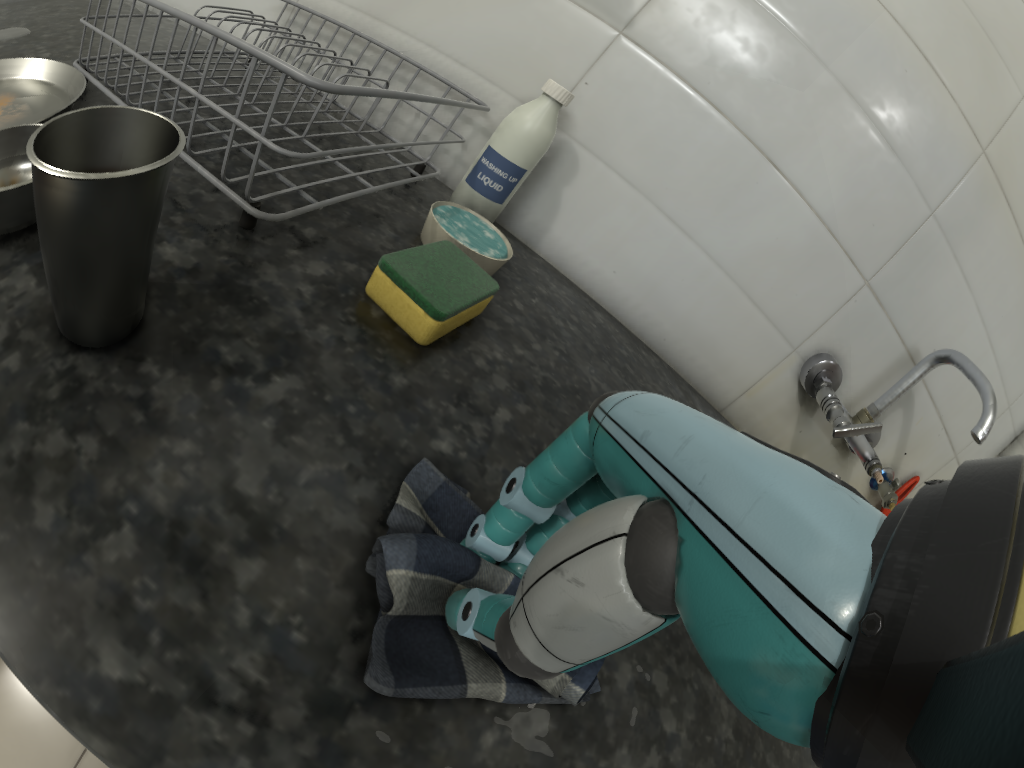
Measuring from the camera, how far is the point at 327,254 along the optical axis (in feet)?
0.971

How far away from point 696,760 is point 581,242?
1.791 feet

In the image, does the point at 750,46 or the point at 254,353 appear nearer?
the point at 254,353

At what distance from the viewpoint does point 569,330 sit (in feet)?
1.488

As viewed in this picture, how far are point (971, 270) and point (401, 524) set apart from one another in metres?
0.775

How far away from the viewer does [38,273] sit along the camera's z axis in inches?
5.11

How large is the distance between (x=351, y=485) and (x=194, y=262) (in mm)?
175

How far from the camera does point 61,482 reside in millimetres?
103

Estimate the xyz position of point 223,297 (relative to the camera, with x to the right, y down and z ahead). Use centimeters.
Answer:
(-17.1, -5.1, 21.3)

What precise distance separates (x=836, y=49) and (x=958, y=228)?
300 mm

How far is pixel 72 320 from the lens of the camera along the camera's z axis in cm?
12.2

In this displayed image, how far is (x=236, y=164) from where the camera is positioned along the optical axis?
0.295m

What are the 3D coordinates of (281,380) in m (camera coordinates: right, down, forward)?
(-0.123, -0.002, 0.208)

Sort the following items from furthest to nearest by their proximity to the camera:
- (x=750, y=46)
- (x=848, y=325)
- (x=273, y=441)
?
(x=848, y=325), (x=750, y=46), (x=273, y=441)

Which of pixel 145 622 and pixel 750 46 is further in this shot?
pixel 750 46

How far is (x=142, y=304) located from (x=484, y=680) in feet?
0.793

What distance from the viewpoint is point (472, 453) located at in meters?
0.259

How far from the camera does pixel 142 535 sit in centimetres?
11.8

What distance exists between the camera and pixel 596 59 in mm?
401

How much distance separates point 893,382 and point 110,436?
33.12 inches

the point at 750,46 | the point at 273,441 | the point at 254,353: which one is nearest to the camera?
the point at 273,441

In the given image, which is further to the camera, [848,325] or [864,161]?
[848,325]

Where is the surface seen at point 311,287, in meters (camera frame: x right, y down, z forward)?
(-0.135, -0.065, 0.264)
